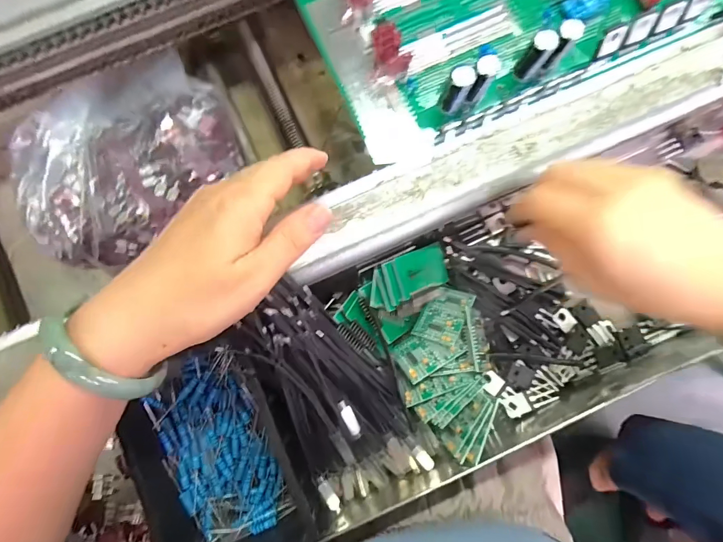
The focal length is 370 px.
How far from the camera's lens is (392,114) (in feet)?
0.91

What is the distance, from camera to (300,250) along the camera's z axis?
0.620 feet

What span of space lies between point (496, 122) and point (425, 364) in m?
0.18

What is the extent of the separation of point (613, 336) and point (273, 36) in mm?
421

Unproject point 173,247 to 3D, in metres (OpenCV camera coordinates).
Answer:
(-0.085, -0.010, 0.162)

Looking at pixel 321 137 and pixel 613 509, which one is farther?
pixel 613 509

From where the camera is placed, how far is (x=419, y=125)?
27.7 centimetres

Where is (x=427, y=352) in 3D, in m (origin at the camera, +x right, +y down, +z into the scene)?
(0.046, 0.058, 0.265)

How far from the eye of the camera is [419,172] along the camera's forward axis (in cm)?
26.1

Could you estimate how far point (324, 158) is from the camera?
21.9cm

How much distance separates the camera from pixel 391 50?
0.27m

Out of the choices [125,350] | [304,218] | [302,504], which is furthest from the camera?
[302,504]

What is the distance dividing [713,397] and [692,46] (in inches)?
31.22

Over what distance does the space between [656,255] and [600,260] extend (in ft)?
0.08

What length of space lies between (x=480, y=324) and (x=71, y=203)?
1.084 ft

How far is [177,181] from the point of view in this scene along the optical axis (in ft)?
0.95

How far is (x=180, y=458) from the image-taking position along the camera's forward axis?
244 millimetres

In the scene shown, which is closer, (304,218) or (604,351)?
(304,218)

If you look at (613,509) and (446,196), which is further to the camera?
(613,509)

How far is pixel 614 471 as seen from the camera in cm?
83.6

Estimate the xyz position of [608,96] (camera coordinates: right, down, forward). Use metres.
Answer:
(0.169, -0.120, 0.277)

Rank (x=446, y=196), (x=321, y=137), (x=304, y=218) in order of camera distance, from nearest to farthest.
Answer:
(x=304, y=218) < (x=446, y=196) < (x=321, y=137)

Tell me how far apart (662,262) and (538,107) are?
0.15 metres
